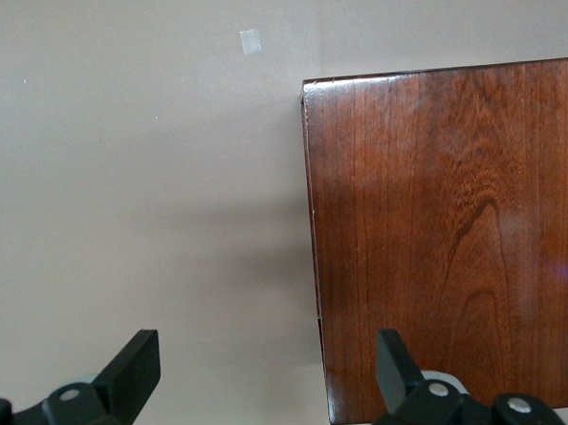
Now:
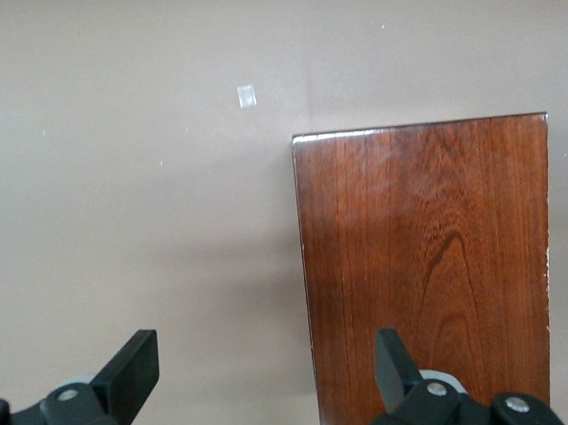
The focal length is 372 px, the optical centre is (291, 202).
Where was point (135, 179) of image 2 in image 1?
[128, 135]
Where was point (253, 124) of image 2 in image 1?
[258, 74]
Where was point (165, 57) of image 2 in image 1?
out of view
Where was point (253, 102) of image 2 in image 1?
[258, 49]
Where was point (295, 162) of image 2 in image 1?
[306, 114]
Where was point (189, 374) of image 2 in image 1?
[191, 342]
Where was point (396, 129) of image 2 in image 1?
[427, 74]
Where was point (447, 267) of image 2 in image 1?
[478, 238]
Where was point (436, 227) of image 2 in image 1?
[468, 192]
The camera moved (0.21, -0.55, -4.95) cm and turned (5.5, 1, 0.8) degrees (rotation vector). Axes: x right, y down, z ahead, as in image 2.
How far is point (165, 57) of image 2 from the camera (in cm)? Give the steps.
Same point in image 1: out of view, so can't triangulate
Estimated depth ≈ 54.9 cm
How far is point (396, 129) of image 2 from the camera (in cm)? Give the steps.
Same point in image 1: (427, 74)
Lens distortion: small
Corrected for the turn = (427, 74) rotated by (-5.5, -1, -0.8) degrees = (415, 112)
Shift in x = 415 - 396 = 19 px
Pixels from centre = 415 - 291 = 124 px
Depth = (focal length · move right - pixels from centre · move ahead) / shift = (372 · 0.21 - 124 · (-4.95)) / 19 = (78.12 - (-613.8)) / 19 = 691.92 / 19 = 36.4 cm
